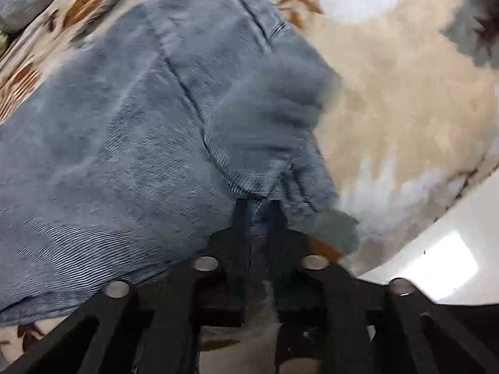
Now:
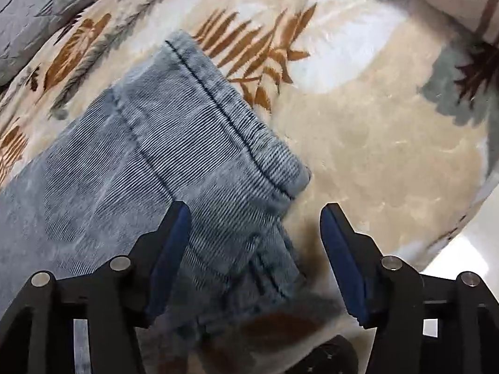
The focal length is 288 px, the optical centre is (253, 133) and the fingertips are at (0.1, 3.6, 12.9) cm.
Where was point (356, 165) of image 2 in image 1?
[385, 88]
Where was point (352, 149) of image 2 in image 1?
[380, 74]
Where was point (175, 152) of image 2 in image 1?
[202, 60]
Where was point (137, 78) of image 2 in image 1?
out of view
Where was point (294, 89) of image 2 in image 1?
[326, 19]
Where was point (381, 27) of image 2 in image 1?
out of view
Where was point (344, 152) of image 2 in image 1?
[373, 75]
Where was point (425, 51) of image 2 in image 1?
[447, 2]
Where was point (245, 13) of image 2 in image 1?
out of view
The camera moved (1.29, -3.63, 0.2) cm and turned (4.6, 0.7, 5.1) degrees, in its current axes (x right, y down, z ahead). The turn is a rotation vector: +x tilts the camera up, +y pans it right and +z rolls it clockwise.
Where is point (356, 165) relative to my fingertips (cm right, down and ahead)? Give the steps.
Match in image 1: (385, 88)
Lens distortion: too large to triangulate
Depth ≈ 14.5 cm
Right of the camera ≈ 5.5 cm
Down from the camera ≈ 1.7 cm
Offset = (right, down, depth) − fingertips = (5.5, 1.7, 14.5) − (0.1, 3.6, 12.9) = (5.4, -1.9, 1.6) cm
Between the fingers? no
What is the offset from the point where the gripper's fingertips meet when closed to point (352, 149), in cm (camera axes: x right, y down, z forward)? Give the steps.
Match in image 1: (380, 74)
Lens distortion: too large to triangulate
Depth ≈ 14.9 cm
Right of the camera ≈ 5.4 cm
Down from the camera ≈ 0.9 cm
Offset = (right, down, depth) − fingertips = (5.4, 0.9, 14.9) − (0.1, 3.6, 12.9) = (5.3, -2.7, 2.0) cm
Between the fingers? no
